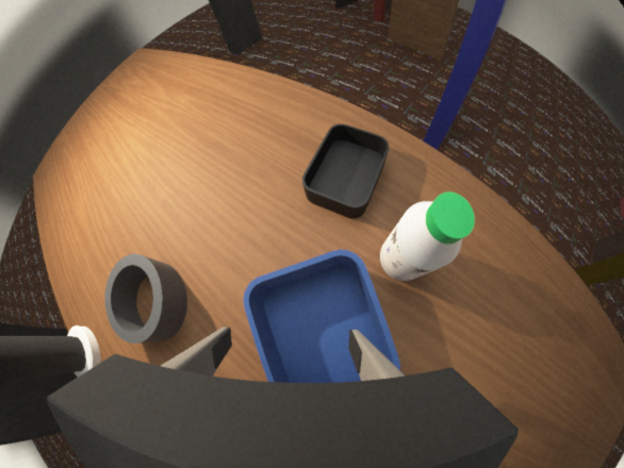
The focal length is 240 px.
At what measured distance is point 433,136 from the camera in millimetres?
1174

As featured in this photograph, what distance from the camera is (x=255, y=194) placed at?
0.285 m

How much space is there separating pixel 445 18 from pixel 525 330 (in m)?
2.240

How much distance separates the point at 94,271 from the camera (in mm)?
280

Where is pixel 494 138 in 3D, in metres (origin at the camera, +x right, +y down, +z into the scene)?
(1.312, -0.687, 1.319)

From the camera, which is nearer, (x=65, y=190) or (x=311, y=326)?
(x=311, y=326)

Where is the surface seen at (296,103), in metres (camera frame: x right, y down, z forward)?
(-0.022, -0.193, 0.326)

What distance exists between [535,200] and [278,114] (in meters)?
1.774

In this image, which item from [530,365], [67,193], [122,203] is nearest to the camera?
[530,365]

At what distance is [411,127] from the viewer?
4.550ft

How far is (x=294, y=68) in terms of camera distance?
1.665 metres

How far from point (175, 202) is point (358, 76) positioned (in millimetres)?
1812

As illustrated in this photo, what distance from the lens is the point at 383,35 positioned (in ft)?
5.797

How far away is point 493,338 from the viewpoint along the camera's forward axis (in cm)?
20.7

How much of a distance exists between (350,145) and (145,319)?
1.139ft

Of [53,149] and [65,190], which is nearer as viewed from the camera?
[65,190]

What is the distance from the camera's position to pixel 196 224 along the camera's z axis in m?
0.282
